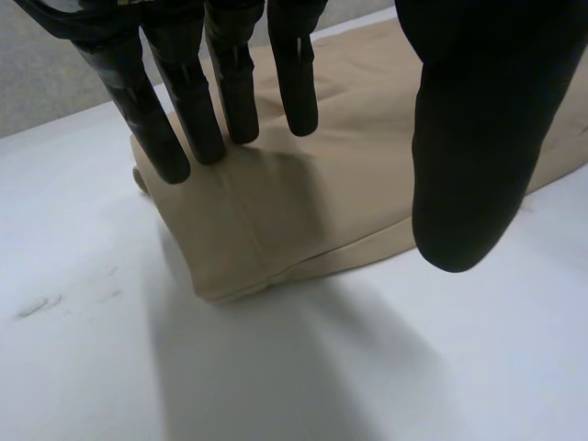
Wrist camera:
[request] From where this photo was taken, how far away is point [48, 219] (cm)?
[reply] 35.4 centimetres
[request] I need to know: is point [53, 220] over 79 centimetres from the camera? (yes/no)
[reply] No
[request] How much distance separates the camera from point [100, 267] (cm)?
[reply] 28.7 centimetres
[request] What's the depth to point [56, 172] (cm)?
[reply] 45.1 centimetres
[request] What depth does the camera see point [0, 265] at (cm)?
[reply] 30.4 centimetres
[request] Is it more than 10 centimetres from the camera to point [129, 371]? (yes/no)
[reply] Yes
